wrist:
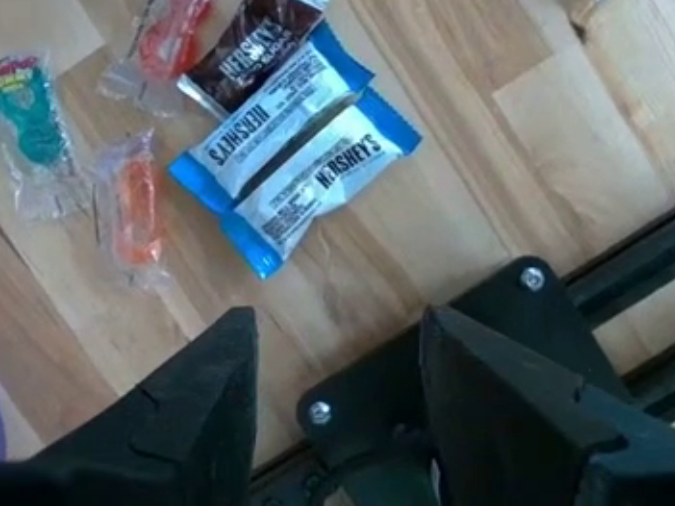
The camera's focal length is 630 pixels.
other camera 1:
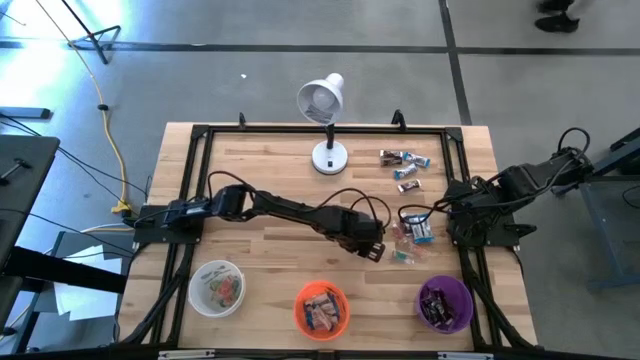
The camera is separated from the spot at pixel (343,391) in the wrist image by 0.270 m.
